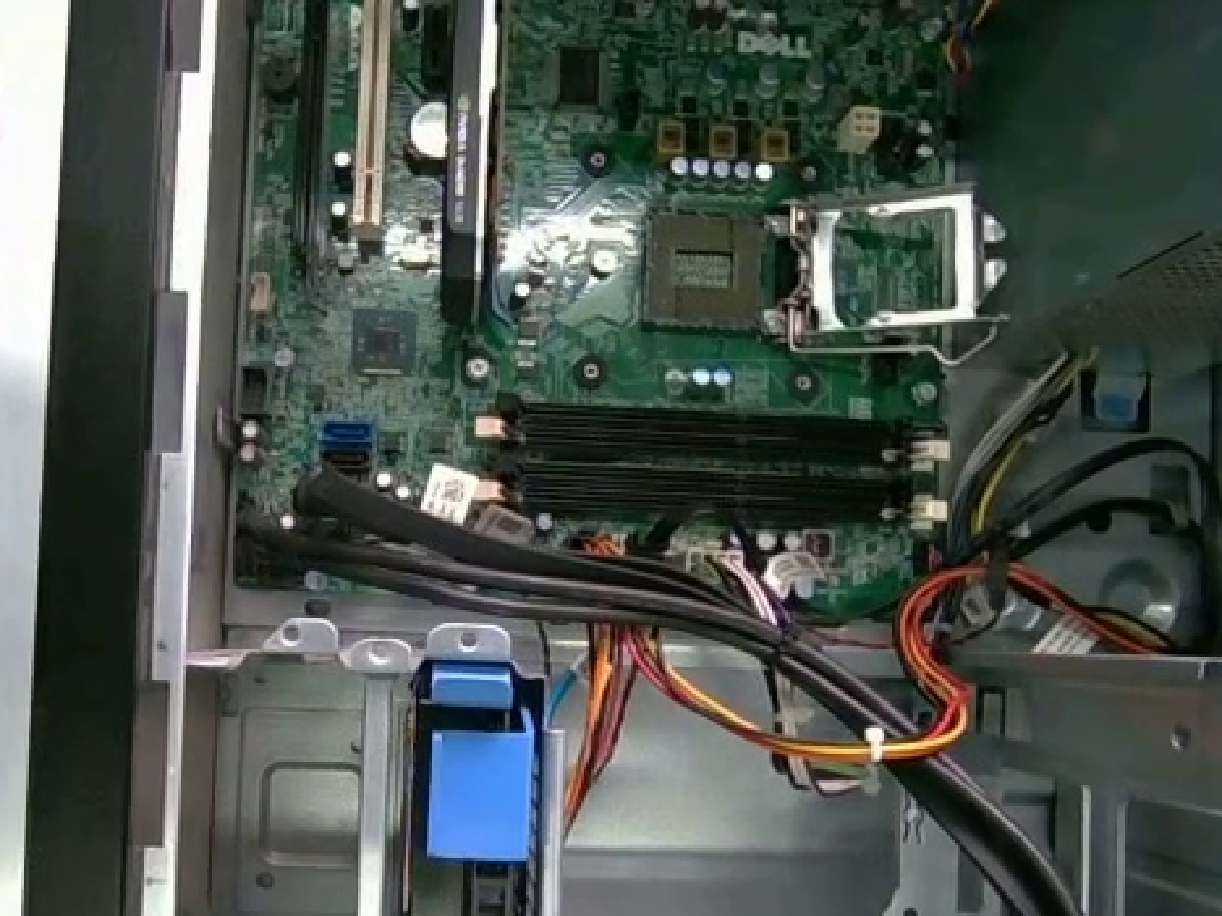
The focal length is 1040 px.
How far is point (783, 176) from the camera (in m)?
0.362
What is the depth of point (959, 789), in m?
0.270
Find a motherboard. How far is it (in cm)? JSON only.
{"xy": [527, 270], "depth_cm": 35.6}
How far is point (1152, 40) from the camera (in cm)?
27.0
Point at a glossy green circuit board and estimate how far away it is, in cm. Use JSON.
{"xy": [608, 58], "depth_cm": 36.2}
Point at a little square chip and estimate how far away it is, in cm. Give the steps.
Position in the image: (702, 257)
Edge pixels: (647, 269), (760, 275)
Size in pixels = sqrt((760 - 647)**2 + (275 - 269)**2) = 113 px
Actual size ~ 3.9 cm
Distance = focal length * actual size / size in pixels = 1040 * 3.9 / 113 = 35.9 cm
